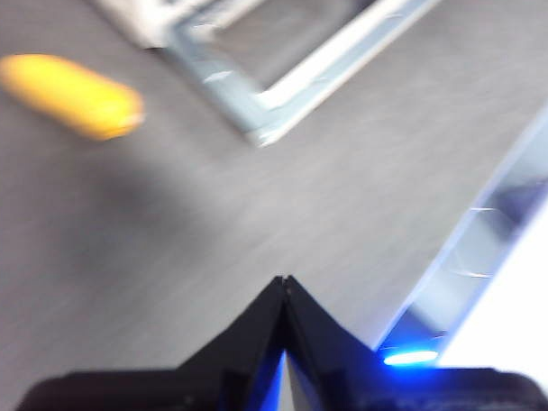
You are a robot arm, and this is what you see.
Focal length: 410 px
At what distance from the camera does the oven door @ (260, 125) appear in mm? 382 mm
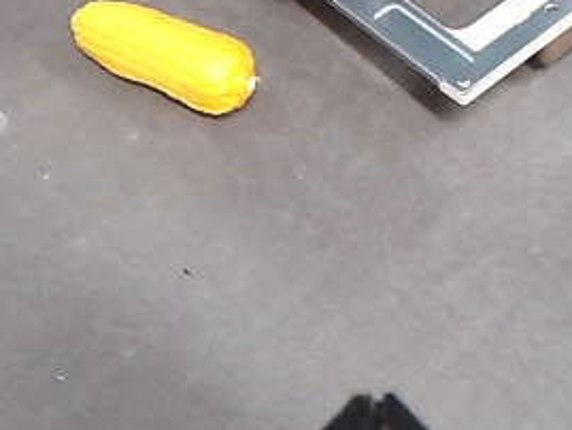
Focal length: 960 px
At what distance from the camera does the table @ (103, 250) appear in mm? 554 mm
